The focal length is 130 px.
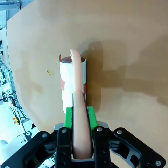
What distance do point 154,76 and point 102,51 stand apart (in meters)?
0.09

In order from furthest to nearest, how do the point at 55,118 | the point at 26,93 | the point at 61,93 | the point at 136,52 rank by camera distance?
the point at 26,93 > the point at 55,118 > the point at 61,93 > the point at 136,52

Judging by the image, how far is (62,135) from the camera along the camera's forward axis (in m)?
0.11

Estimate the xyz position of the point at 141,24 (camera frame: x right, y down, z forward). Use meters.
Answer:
(0.070, -0.072, 0.130)

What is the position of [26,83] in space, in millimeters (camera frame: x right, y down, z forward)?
(-265, -3, 544)

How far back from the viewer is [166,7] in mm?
98

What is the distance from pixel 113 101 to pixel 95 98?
40 millimetres

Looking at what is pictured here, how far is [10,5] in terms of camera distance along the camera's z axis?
243.4cm

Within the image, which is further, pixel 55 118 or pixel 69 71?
pixel 55 118

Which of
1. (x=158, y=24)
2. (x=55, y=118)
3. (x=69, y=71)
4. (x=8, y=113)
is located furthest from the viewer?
(x=8, y=113)

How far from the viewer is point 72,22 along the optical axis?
22.4cm

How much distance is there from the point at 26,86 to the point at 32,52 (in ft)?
0.75

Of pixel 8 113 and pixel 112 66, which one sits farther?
pixel 8 113

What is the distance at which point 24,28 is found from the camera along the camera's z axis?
415mm

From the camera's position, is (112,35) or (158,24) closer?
(158,24)

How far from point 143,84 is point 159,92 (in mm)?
25

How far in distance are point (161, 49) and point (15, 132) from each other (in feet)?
11.29

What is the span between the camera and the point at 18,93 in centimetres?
78.7

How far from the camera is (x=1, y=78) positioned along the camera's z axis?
2.08 meters

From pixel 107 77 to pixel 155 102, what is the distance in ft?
0.27

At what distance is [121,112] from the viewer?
19.1 centimetres

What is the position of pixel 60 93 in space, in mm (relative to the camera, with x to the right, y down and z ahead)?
(-64, 25, 332)

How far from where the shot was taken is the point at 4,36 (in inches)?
56.91
